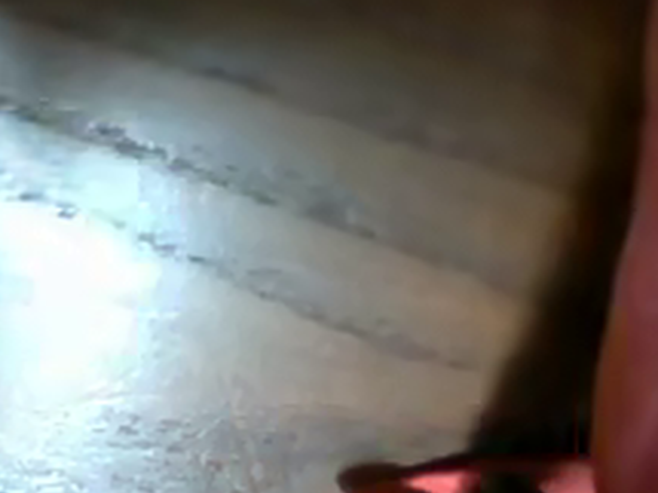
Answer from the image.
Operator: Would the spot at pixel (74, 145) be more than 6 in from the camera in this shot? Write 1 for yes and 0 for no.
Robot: 0
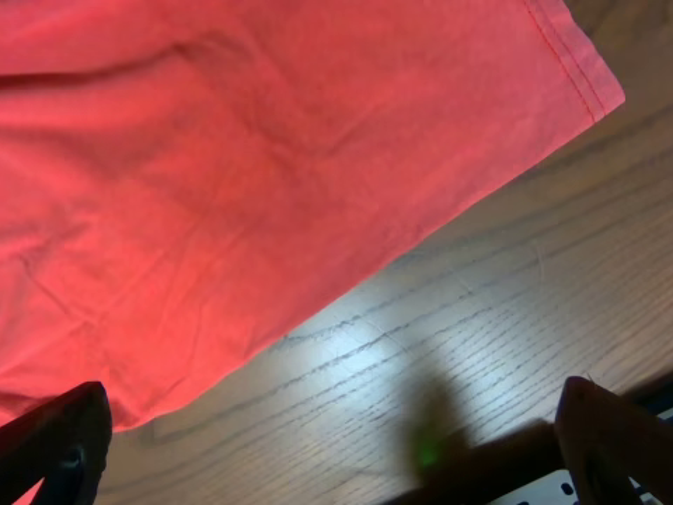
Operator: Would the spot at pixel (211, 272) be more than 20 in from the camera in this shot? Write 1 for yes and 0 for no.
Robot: 0
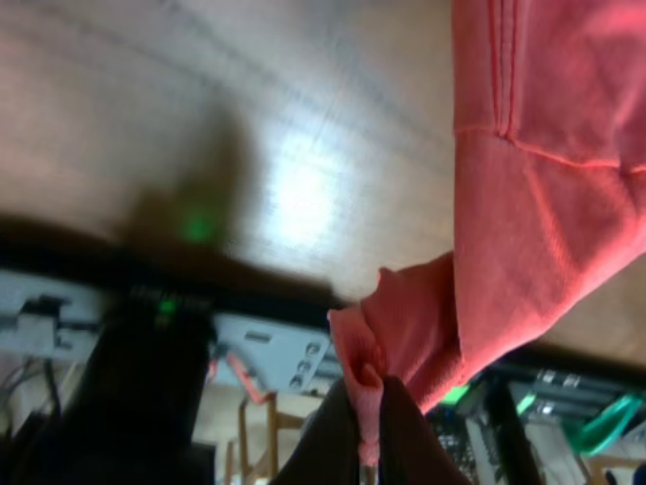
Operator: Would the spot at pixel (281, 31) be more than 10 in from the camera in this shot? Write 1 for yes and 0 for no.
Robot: 0
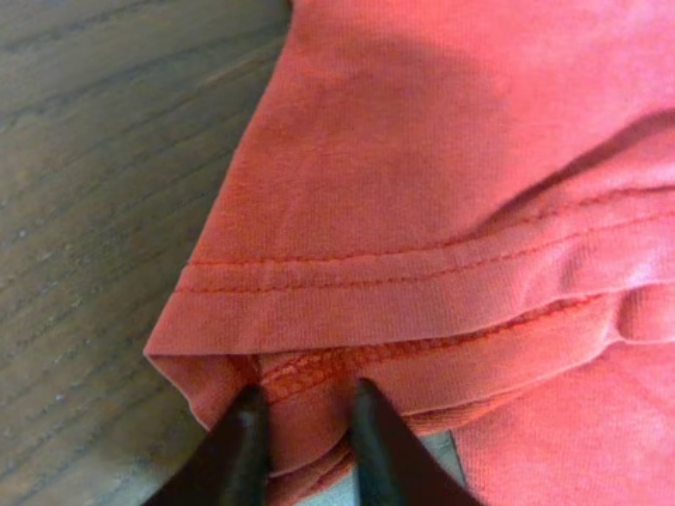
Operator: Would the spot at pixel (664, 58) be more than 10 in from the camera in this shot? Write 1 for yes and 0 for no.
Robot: 0
